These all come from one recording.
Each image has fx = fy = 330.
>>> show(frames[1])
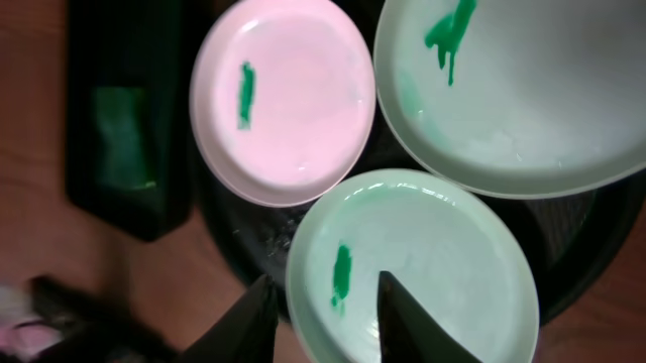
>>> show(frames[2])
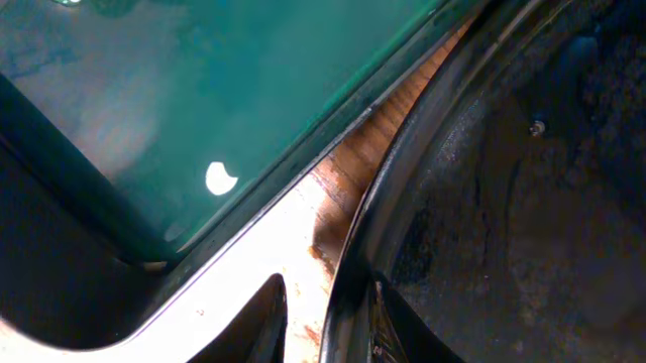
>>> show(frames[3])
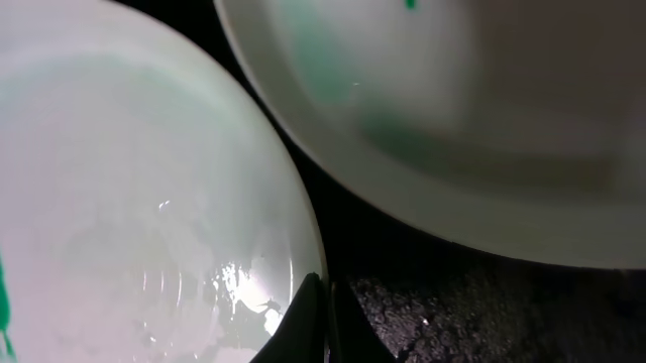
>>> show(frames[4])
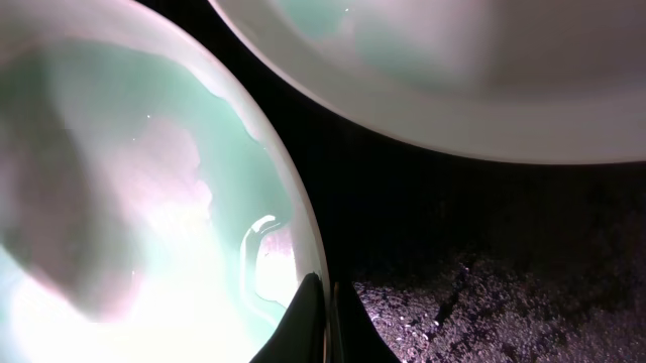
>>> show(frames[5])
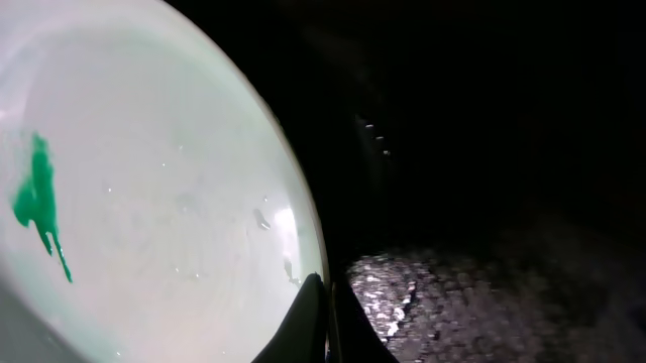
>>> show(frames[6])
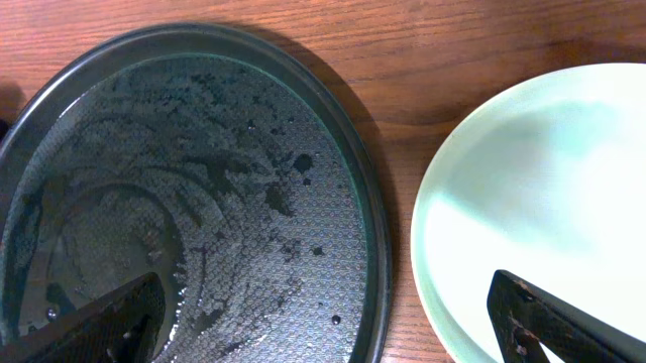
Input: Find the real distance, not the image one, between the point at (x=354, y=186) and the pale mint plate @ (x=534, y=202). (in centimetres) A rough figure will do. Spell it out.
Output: Eleven centimetres.
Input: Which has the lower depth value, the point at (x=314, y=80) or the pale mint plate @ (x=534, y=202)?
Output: The pale mint plate @ (x=534, y=202).
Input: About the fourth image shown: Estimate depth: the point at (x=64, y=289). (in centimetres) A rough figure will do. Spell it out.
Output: Twelve centimetres.
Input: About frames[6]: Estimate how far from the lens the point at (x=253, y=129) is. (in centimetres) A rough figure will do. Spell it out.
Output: Twenty-five centimetres.
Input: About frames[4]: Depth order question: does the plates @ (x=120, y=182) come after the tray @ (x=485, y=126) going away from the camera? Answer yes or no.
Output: Yes.
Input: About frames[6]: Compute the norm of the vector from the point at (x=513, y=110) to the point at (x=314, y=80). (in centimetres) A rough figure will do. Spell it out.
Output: Twelve centimetres.
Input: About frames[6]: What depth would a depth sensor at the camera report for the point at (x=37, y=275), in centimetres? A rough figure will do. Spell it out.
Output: Twenty-eight centimetres.
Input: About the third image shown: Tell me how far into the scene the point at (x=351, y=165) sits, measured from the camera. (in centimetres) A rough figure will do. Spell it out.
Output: Nine centimetres.
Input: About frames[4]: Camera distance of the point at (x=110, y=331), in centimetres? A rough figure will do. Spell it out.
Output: Twelve centimetres.
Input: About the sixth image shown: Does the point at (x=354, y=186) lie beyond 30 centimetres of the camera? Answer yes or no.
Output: No.
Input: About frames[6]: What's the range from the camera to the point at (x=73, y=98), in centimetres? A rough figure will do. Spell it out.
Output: Twenty-nine centimetres.
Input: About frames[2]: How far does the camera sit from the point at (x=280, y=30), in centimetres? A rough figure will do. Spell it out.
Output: Ten centimetres.
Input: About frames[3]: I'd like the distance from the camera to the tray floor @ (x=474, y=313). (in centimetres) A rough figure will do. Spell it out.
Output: Ten centimetres.
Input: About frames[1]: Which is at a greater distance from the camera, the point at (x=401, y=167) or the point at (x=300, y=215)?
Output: The point at (x=300, y=215).
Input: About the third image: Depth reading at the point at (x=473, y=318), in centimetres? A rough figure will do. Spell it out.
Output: Ten centimetres.
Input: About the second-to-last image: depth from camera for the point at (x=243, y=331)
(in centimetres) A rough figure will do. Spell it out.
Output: Twelve centimetres.
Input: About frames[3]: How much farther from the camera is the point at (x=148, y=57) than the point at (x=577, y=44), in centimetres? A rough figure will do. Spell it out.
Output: Three centimetres.
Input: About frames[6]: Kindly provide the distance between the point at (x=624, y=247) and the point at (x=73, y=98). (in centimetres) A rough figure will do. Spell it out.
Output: Forty-two centimetres.
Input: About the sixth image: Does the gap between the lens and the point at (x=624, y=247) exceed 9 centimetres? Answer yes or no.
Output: Yes.
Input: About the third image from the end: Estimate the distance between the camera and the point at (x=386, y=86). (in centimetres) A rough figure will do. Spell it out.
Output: Nine centimetres.
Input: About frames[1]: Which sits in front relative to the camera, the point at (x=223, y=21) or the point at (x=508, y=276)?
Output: The point at (x=508, y=276).
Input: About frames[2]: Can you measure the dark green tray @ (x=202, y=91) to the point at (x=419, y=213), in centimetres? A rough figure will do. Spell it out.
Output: Eight centimetres.
